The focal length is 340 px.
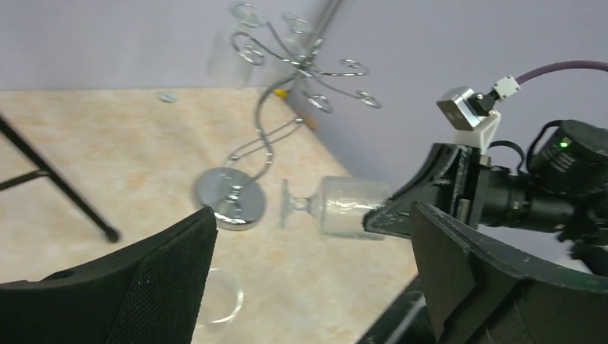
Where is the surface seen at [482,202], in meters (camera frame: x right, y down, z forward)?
(0.170, 0.029, 0.312)

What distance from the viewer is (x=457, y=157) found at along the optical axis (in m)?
0.320

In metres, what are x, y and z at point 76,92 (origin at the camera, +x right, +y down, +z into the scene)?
(-0.451, -0.158, 0.677)

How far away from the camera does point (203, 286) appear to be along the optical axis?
0.429ft

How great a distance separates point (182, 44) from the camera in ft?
2.507

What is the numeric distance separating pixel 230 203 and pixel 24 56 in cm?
42.9

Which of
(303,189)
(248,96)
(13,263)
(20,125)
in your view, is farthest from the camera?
(248,96)

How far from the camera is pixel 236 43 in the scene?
83.6cm

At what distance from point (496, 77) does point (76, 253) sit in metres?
0.855

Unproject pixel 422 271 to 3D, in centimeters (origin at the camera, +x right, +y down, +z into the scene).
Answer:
(4.7, 3.9, 13.1)

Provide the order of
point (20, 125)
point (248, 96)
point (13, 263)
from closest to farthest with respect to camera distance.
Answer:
1. point (13, 263)
2. point (20, 125)
3. point (248, 96)

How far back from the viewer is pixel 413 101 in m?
0.869

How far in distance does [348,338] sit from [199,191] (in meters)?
0.380

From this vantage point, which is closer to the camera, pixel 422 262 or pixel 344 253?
pixel 422 262

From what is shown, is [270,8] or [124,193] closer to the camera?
[124,193]

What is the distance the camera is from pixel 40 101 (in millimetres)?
623

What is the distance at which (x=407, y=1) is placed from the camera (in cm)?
82.4

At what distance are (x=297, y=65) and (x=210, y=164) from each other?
1.053ft

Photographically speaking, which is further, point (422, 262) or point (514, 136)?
point (514, 136)

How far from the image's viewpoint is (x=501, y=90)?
0.308m

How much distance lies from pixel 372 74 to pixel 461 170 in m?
0.668

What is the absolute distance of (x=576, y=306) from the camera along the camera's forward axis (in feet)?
0.173

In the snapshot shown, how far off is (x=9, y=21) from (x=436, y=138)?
0.871 metres
